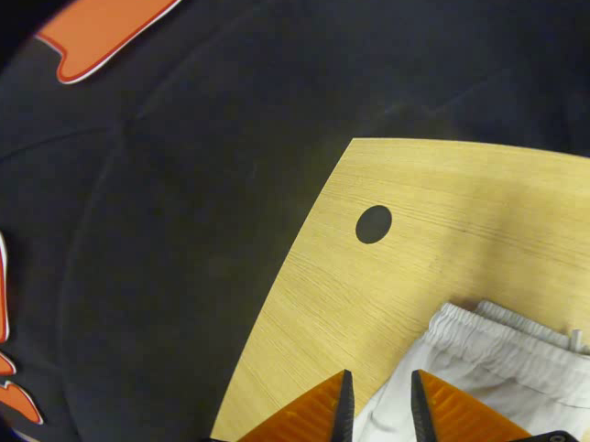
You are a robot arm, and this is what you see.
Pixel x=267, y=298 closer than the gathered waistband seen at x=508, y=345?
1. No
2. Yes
1.

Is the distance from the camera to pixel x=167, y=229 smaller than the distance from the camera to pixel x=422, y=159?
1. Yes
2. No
1.

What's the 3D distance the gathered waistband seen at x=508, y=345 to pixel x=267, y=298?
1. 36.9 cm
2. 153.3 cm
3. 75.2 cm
1.

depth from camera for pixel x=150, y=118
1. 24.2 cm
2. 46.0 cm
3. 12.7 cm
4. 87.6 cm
1.

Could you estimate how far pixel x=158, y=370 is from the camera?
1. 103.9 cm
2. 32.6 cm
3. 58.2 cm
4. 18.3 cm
2.

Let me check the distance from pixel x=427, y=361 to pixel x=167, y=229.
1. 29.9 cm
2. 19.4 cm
1.

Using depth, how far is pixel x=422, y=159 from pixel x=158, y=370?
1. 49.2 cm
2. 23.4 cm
1.

